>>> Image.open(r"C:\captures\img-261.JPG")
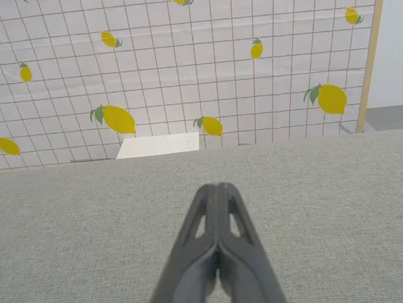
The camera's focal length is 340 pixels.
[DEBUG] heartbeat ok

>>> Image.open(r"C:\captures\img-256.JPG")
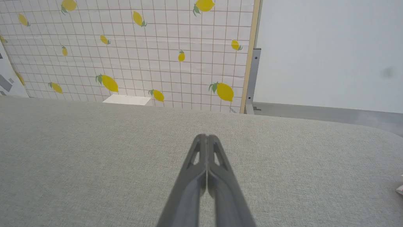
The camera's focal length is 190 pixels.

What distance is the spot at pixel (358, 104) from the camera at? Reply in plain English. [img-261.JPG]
Roughly 92.8 cm from the viewpoint.
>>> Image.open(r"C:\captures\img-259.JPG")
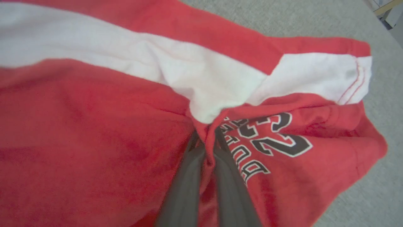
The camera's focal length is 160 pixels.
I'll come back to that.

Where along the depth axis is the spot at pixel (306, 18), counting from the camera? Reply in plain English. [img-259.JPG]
The camera is 10.8 cm from the spot at pixel (306, 18).
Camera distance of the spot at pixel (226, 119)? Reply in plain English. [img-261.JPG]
Approximately 94.3 cm.
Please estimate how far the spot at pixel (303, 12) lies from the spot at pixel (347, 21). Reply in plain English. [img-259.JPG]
That's roughly 4.3 cm.
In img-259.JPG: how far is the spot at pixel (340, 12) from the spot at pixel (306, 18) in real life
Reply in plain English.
Roughly 3.6 cm in a straight line.
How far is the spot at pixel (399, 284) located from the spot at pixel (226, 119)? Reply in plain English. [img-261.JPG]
Looks like 74.4 cm.
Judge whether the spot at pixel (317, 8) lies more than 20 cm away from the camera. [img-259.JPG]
nope
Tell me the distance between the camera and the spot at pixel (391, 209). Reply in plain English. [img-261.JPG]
29.1 cm or so.
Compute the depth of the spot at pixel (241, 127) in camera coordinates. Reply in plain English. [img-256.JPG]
I'd say 36.7 cm.
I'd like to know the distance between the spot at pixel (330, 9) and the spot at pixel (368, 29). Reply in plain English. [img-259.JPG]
Looks like 4.2 cm.
